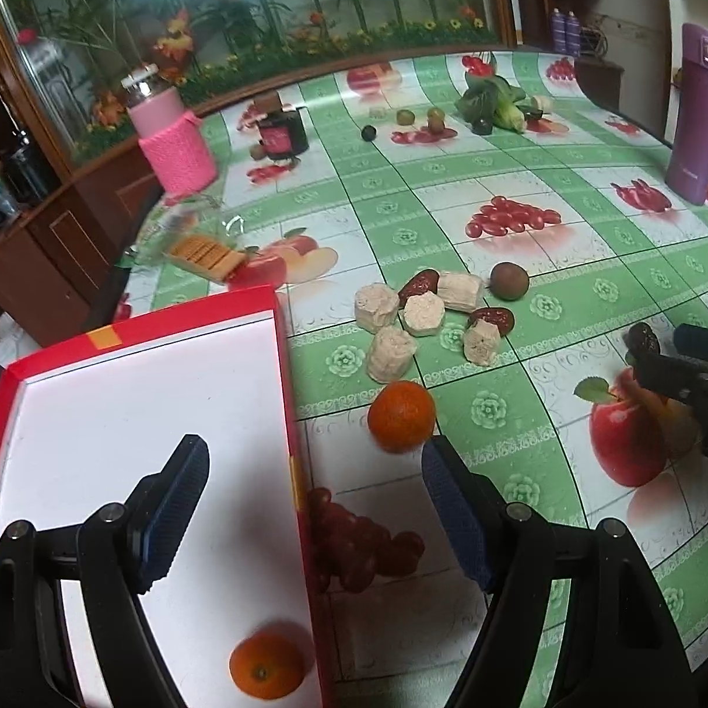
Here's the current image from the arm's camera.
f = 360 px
how wide the orange seen at [401, 417] is? Give it in cm. Number only. Answer: 3.1
distance from the wrinkled dark date seen at [424, 283] to the orange seen at [401, 417]? Give it in cm. Number only. Answer: 9.7
How far away from the viewer does the orange seen at [401, 417] sit? Give it in cm. Number only. Answer: 15.1
